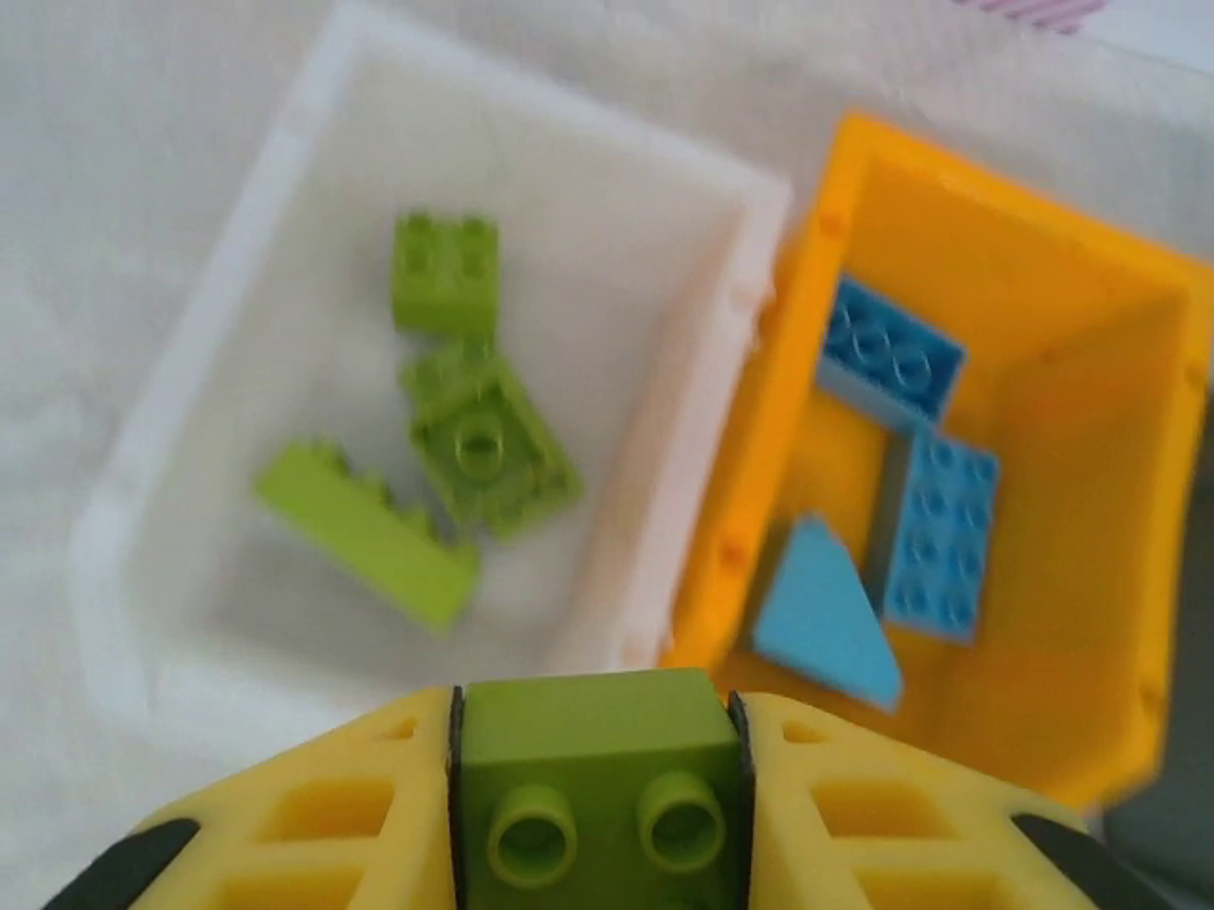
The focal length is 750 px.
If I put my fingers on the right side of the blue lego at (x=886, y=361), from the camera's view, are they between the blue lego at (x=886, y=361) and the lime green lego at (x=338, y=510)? no
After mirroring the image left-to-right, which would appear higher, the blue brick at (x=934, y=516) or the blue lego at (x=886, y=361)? the blue lego
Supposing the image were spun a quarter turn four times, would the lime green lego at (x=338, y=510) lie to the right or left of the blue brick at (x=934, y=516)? left
